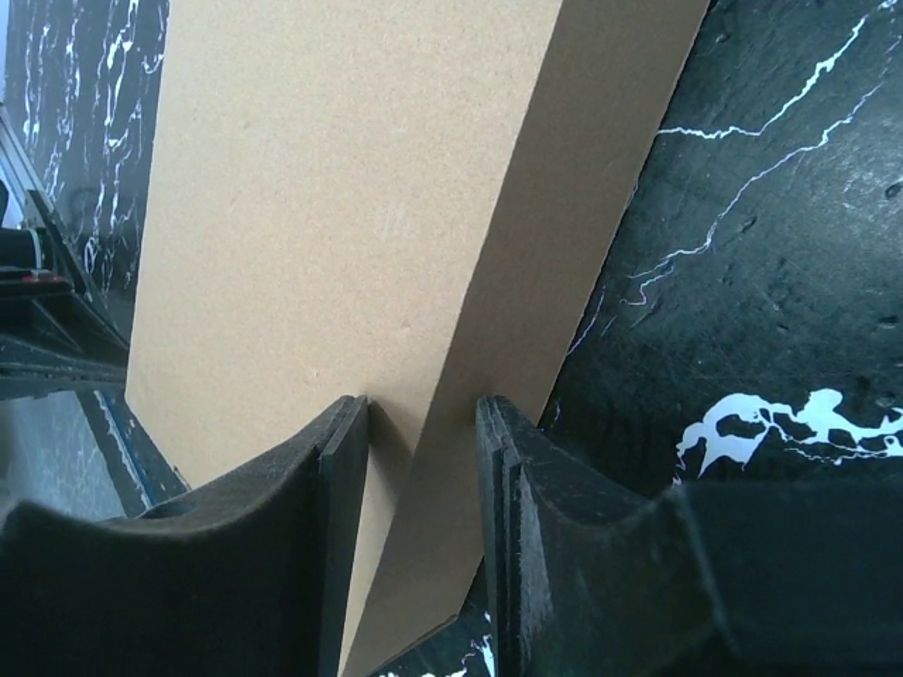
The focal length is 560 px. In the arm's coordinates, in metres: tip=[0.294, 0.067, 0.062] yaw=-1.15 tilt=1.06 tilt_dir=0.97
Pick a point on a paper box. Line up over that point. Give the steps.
Paper box: pixel (392, 182)
Where the gripper would land: (422, 406)
Offset right in the picture ≈ 0.002 m
Offset up in the picture ≈ 0.057 m
Picture right, in the arm's axes = (cos(yaw), sin(yaw)) = (cos(-1.15), sin(-1.15)) = (0.408, -0.913)
Picture up, in the arm's axes = (-sin(yaw), cos(yaw)) = (0.913, 0.408)
Move = offset right × picture right + offset up × picture up = 0.002 × (0.408, -0.913) + 0.057 × (0.913, 0.408) = (0.053, 0.021) m
Target = tip + move = (0.294, 0.067) + (0.053, 0.021) = (0.347, 0.088) m
Distance to move = √(0.053² + 0.021²) = 0.057 m
Lined up to begin with (within 0.02 m)? 0.057 ≥ 0.02, so no
